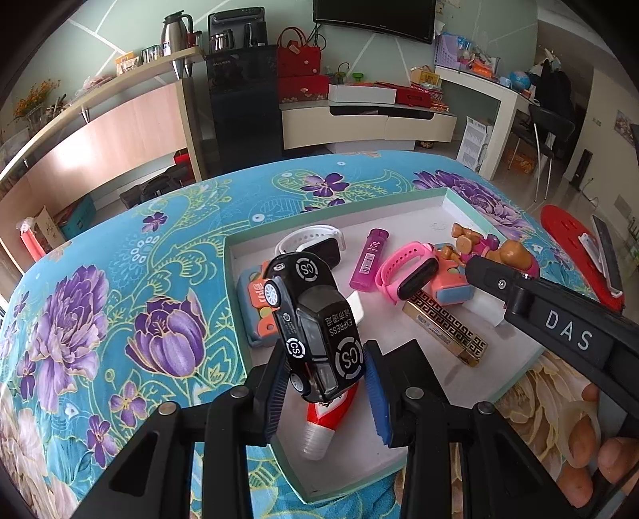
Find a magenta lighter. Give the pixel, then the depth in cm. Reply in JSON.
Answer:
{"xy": [370, 260], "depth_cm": 22.7}

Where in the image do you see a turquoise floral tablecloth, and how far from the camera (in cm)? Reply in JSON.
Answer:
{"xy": [132, 280], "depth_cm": 21.9}

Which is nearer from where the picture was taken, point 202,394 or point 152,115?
point 202,394

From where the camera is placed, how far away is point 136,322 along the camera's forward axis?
19.0cm

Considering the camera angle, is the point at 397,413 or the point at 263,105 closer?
the point at 397,413

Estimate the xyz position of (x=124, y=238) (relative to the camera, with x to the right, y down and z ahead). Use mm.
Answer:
(-283, -61, 258)

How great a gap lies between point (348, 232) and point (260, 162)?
3.598 feet

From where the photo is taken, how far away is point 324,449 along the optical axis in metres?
0.13

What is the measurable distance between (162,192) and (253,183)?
32.17 inches

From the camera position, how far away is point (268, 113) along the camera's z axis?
95.5 cm

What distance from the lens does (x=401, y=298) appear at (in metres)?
0.18

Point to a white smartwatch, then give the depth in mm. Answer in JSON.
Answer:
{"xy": [316, 244], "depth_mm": 207}

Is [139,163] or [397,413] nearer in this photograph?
[397,413]

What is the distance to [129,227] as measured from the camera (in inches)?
10.68

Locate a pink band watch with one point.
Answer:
(407,272)

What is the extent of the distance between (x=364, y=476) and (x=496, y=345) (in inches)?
6.20

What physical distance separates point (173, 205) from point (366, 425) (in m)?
0.36

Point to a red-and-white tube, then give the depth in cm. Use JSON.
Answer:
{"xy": [324, 423], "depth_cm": 13.2}

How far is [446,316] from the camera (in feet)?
0.59

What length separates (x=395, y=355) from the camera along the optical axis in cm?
13.7

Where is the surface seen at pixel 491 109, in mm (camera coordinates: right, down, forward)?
(1758, -1812, 1630)

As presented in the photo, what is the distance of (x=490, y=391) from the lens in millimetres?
153
